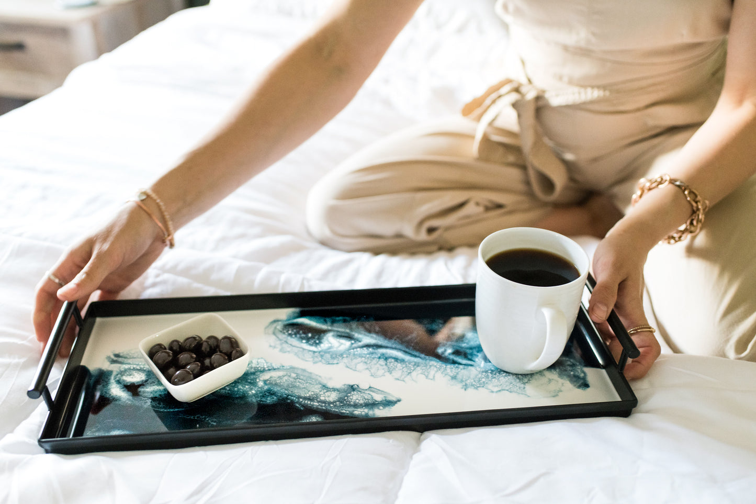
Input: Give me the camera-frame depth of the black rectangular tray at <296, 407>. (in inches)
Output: 26.5 inches
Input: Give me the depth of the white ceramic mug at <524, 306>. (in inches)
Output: 25.5 inches
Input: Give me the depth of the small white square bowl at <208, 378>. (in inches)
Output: 26.3 inches
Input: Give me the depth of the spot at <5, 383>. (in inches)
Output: 27.5 inches
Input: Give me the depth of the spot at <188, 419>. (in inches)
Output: 25.9 inches
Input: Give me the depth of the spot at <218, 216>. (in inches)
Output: 38.1 inches
